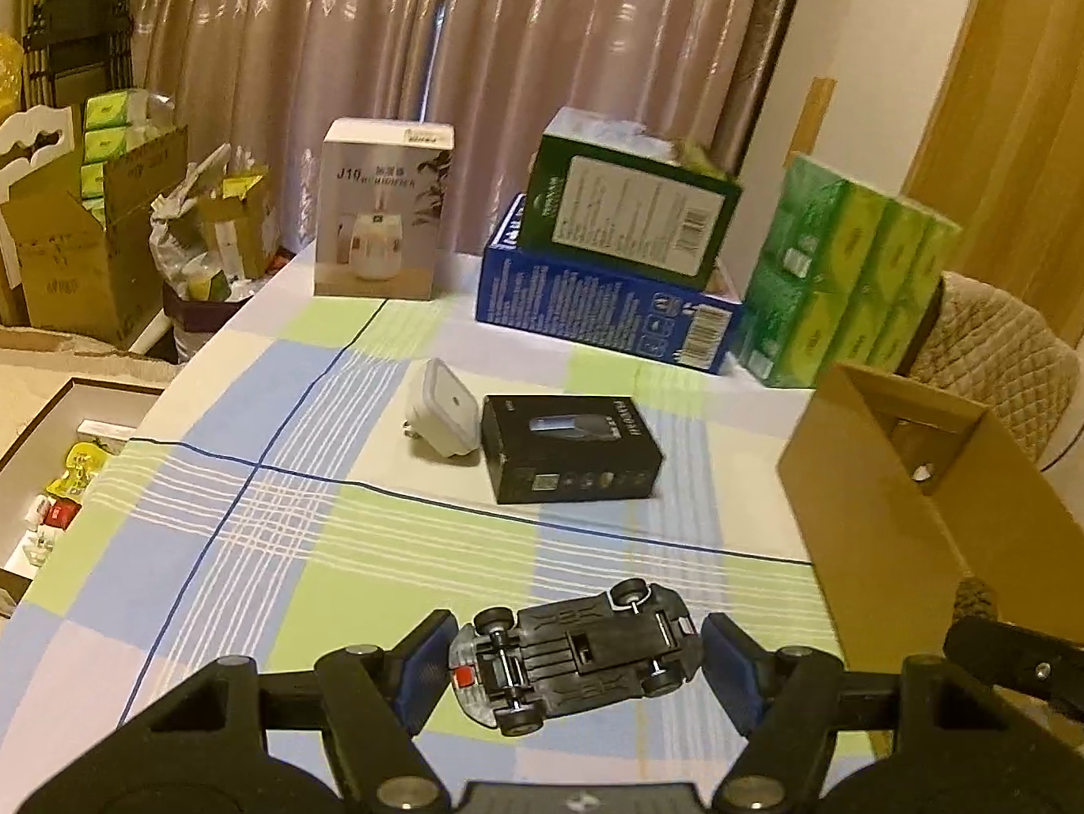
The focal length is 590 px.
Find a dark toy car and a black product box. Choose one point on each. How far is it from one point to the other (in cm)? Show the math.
Dark toy car: at (574, 660), depth ≈ 13.0 cm
Black product box: at (570, 450), depth ≈ 42.4 cm
Gap in the image plane ≈ 6.3 cm
Depth gap = 42.4 − 13.0 = 29.4 cm
Total distance = √(gap in the image plane² + depth gap²) = √(6.3² + 29.4²) = 30.1 cm
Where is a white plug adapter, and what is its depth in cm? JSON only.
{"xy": [440, 407], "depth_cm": 41.6}
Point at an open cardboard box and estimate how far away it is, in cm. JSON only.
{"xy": [875, 470], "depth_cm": 38.3}
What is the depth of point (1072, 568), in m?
0.368
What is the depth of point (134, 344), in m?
0.936
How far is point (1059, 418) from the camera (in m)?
0.817
